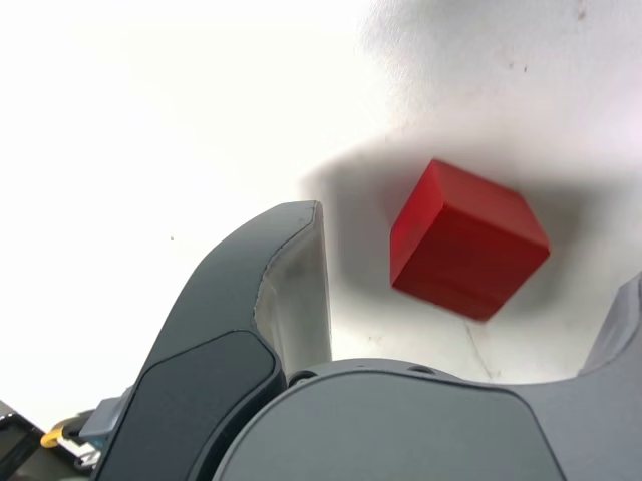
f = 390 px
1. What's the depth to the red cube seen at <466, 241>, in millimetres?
The depth is 128 mm.
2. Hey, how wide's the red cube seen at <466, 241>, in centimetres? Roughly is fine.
About 6 cm.
